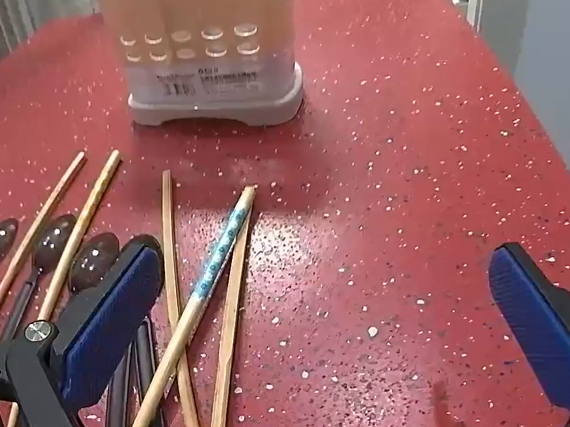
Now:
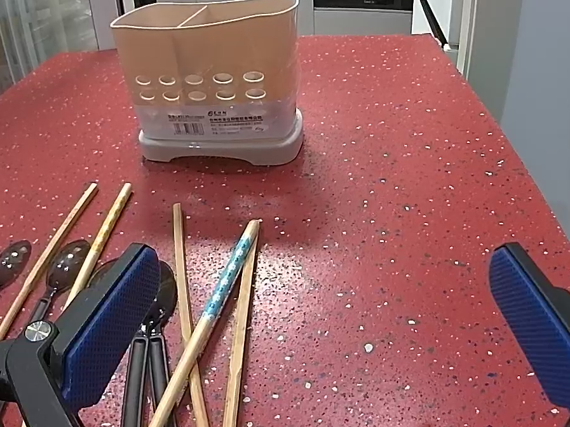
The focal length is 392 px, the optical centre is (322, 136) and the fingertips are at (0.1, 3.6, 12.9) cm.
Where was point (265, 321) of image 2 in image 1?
[259, 301]
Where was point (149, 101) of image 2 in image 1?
[136, 62]
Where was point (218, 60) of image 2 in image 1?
[207, 13]
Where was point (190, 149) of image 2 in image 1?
[181, 111]
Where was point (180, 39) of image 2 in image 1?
out of view
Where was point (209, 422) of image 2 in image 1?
[197, 416]
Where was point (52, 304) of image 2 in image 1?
[37, 286]
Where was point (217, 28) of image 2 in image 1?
out of view
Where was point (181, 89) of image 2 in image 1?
[168, 46]
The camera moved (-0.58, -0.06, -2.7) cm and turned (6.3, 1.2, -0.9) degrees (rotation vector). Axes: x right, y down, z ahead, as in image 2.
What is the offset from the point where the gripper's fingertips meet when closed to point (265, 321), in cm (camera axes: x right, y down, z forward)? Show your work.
In image 1: (259, 301)
Lens distortion: too large to triangulate
Estimated depth: about 20.8 cm
Right of the camera: about -3.3 cm
Down from the camera: about 10.8 cm
Offset = (right, down, depth) - fingertips = (-3.3, 10.8, 20.8) - (0.1, 3.6, 12.9) = (-3.4, 7.2, 7.9) cm
Would the fingertips close on that exact spot? no
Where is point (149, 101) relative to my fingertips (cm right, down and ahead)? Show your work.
In image 1: (136, 62)
Lens distortion: too large to triangulate
Estimated depth: about 31.7 cm
Right of the camera: about -15.1 cm
Down from the camera: about -3.0 cm
Offset = (right, down, depth) - fingertips = (-15.1, -3.0, 31.7) - (0.1, 3.6, 12.9) = (-15.2, -6.6, 18.8) cm
Would the fingertips close on that exact spot? no
